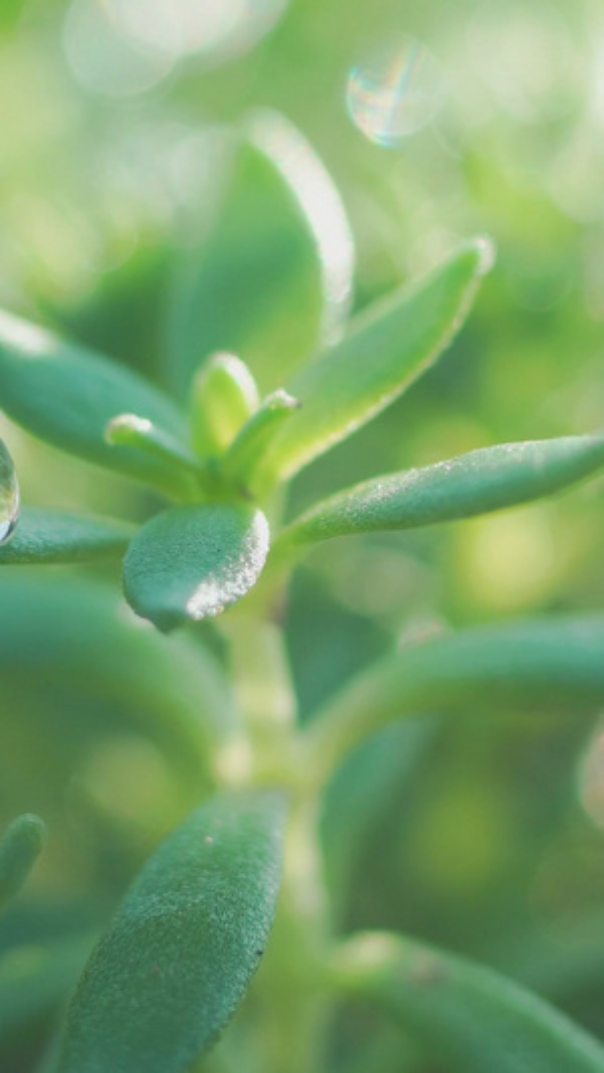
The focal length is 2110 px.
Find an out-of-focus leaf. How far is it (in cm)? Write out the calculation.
Location: (264, 262)
Edge pixels: (182, 395), (305, 141)
Size in pixels = sqrt((305 - 182)^2 + (395 - 141)^2) = 282 px
Actual size: about 1.3 cm
Distance = focal length * actual size / size in pixels = 2110 * 1.3 / 282 = 9.7 cm
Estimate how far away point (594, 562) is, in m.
0.11
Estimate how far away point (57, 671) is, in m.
0.09
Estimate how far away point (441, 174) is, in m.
0.12
